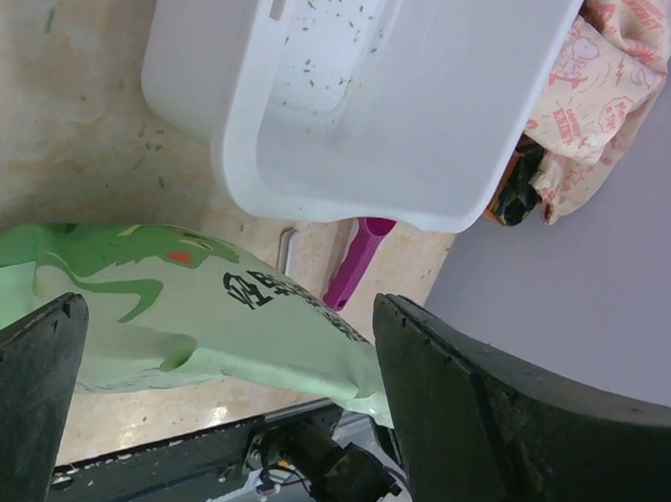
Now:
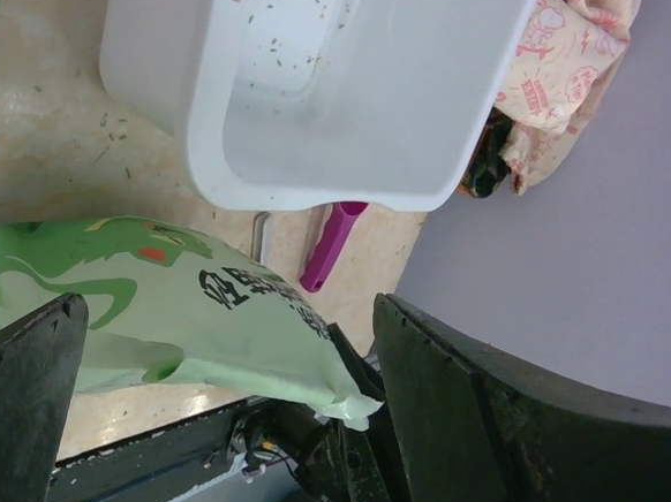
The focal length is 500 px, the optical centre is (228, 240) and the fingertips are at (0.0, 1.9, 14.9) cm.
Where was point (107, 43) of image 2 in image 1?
[150, 56]
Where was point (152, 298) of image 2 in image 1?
[177, 297]
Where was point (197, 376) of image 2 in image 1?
[212, 365]
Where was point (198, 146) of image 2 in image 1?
[233, 153]
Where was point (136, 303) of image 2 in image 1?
[161, 301]
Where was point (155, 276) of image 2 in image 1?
[181, 278]
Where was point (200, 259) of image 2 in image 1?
[225, 263]
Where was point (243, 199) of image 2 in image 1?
[272, 208]
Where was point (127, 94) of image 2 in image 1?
[166, 105]
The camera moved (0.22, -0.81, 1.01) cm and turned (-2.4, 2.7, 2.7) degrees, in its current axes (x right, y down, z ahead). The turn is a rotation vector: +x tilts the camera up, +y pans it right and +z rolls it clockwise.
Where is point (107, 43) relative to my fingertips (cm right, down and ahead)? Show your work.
In image 1: (150, 56)
Lens distortion: small
Without the rotation = (150, 56) rotated by (2.4, -2.7, -2.7) degrees = (115, 35)
Parallax in x = 115 - 107 = 8 px, too small to triangulate
Estimated depth ~ 29.9 cm
Right of the camera = (x - centre x) * depth / focal length = (107 - 228) * 29.9 / 500 = -7.2 cm
Down from the camera = (y - centre y) * depth / focal length = (43 - 240) * 29.9 / 500 = -11.8 cm
Offset = (right, down, depth) - fingertips = (-7.2, -11.8, 29.9) - (0.0, 1.9, 14.9) = (-7.2, -13.7, 15.0) cm
Would the fingertips close on that exact spot? no
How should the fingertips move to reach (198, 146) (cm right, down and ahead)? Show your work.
In image 1: (233, 153)
Lens distortion: small
Without the rotation = (233, 153) rotated by (2.4, -2.7, -2.7) degrees = (205, 132)
Parallax in y = 132 - 146 = -14 px
Pixels from centre = 132 - 240 = -108 px
Depth = (focal length * move down - pixels from centre * move ahead) / parallax = (500 * (-0.81) - (-108) * 1.01) / (-14) = (-405 - (-109.08)) / (-14) = -295.92 / (-14) = 21.1 cm
Right of the camera = (x - centre x) * depth / focal length = (198 - 228) * 21.1 / 500 = -1.3 cm
Down from the camera = (y - centre y) * depth / focal length = (146 - 240) * 21.1 / 500 = -4.0 cm
Offset = (right, down, depth) - fingertips = (-1.3, -4.0, 21.1) - (0.0, 1.9, 14.9) = (-1.3, -5.9, 6.2) cm
Would the fingertips close on that exact spot? no
